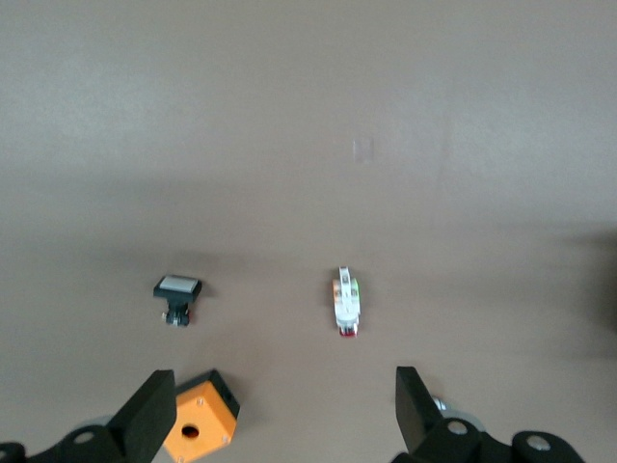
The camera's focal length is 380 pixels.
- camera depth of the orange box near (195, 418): 17.6 inches
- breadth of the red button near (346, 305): 1.2 inches
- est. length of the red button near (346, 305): 3.3 inches
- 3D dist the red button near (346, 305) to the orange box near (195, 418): 8.9 inches
